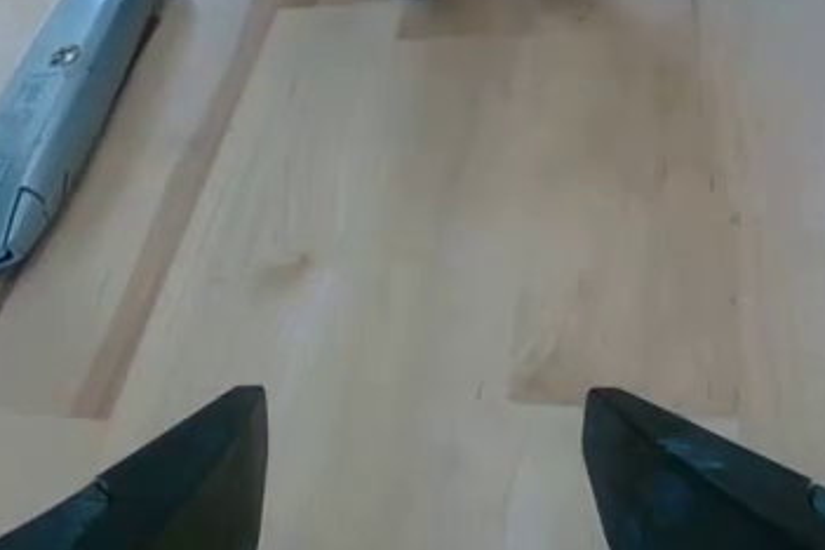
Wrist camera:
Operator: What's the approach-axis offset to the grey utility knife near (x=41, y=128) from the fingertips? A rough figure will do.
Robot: 12 centimetres
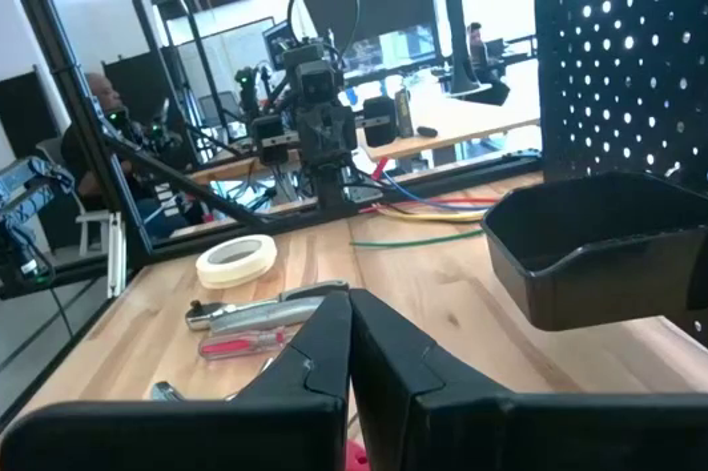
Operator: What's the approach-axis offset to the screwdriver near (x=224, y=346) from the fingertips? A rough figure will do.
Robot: 27 centimetres
